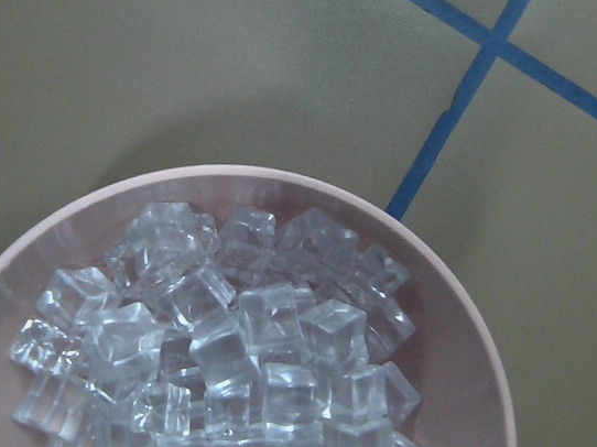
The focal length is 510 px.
- Could you tell me the width of the ice at (x=74, y=295) in cm? Round it. Return JSON.
- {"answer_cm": 3}
